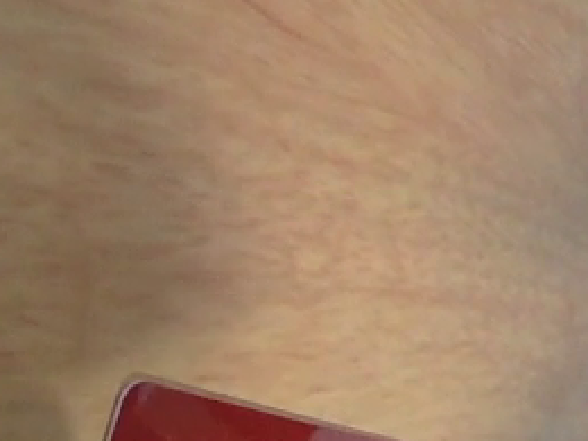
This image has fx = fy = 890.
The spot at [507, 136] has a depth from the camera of 18.5 cm.
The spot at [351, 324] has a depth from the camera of 14.5 cm.
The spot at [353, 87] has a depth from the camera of 13.8 cm.
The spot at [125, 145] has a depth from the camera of 10.1 cm.
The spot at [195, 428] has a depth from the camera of 11.4 cm.
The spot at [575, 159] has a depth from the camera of 21.8 cm.
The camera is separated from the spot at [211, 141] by 11.3 cm.
